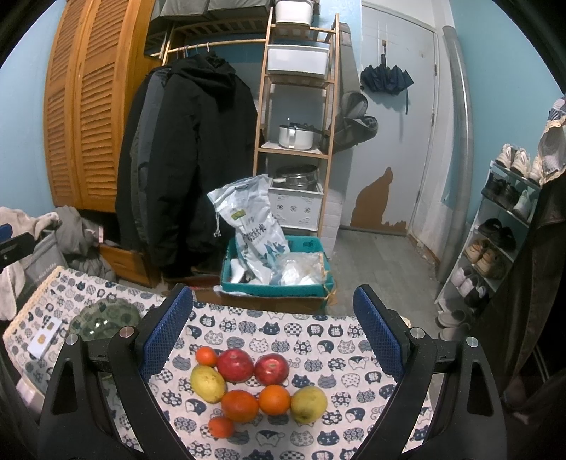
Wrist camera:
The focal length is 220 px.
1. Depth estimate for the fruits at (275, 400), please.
29.2 centimeters
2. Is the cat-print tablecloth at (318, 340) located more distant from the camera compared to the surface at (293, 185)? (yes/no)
no
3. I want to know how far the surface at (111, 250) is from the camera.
91.8 centimeters
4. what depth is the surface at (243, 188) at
69.7 centimeters
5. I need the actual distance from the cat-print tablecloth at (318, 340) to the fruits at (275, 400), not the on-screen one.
19.8 centimeters
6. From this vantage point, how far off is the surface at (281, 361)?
36.5 centimeters
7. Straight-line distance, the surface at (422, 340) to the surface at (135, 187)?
82.3 centimeters
